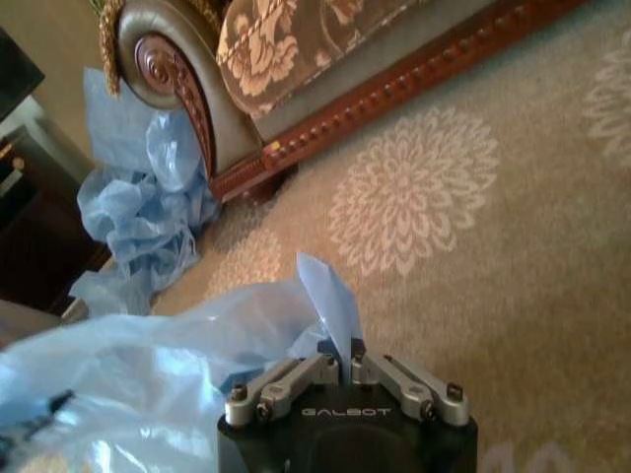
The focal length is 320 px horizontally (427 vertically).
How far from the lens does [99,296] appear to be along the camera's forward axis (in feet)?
4.02

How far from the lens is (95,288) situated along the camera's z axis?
1.23m

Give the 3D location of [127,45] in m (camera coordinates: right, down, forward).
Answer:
(-0.547, -0.423, 0.912)

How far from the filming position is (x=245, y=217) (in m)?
1.23

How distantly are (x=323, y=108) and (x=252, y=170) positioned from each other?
298 mm

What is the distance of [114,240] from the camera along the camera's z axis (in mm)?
1209

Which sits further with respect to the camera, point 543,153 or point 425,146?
point 425,146

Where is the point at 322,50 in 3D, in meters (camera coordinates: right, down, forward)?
(0.010, -0.345, 0.767)

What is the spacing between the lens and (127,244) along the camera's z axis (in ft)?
4.04

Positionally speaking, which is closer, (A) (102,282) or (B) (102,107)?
(A) (102,282)

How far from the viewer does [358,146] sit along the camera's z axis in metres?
1.05

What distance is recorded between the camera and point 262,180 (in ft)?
3.85

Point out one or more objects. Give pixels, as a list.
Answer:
- garbage bag [168,374]

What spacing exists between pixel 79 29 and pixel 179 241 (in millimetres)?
1481

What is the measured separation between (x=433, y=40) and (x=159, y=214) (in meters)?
1.06

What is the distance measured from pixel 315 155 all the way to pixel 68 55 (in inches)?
73.80

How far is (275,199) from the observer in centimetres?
117.4

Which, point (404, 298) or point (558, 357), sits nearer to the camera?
point (558, 357)
